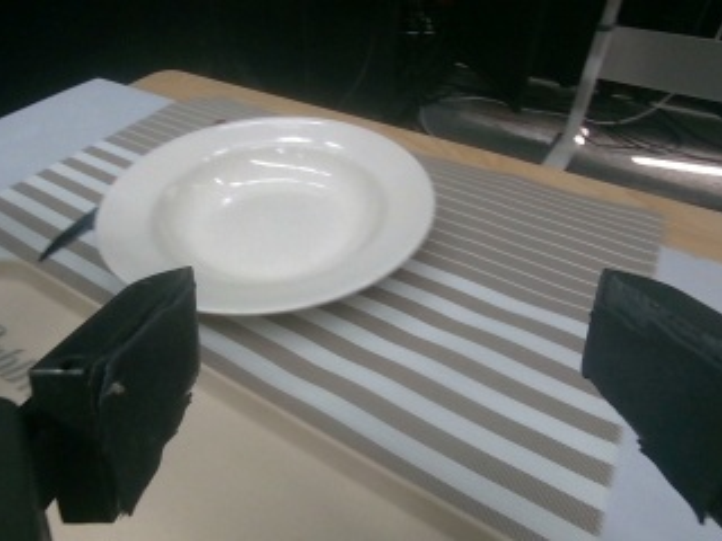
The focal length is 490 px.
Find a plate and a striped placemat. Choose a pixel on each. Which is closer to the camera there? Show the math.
Plate: at (285, 204), depth ≈ 35.6 cm
Striped placemat: at (427, 366), depth ≈ 25.8 cm
Depths: 25.8 < 35.6
Answer: striped placemat
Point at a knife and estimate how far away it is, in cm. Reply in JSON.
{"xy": [82, 226], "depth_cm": 35.0}
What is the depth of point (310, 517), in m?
0.20
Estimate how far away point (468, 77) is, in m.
2.05
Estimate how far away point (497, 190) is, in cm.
38.0
